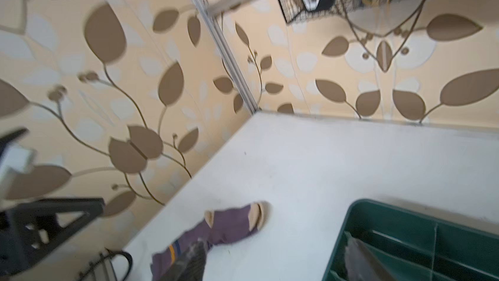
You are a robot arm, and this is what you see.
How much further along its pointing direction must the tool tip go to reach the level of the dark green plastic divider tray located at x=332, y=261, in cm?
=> 12.1 cm forward.
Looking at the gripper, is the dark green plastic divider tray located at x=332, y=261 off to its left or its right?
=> Going by the photo, right.
